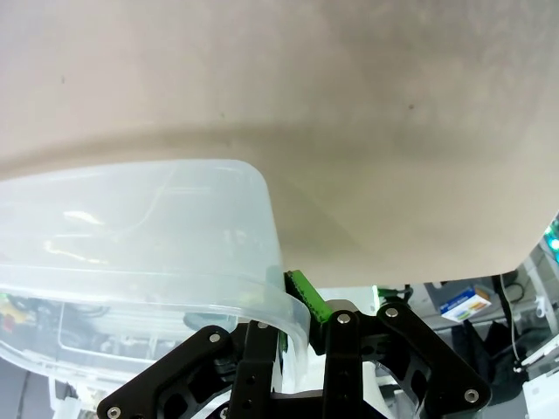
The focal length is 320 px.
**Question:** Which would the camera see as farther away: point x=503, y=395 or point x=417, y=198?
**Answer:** point x=503, y=395

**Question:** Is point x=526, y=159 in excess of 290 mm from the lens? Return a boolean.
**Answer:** false

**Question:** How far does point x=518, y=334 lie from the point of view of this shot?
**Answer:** roughly 1470 mm

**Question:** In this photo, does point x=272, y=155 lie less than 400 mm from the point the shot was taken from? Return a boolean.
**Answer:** true

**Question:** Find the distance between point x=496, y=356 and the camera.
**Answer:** roughly 1573 mm

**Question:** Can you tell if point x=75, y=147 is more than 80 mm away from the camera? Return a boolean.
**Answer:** true

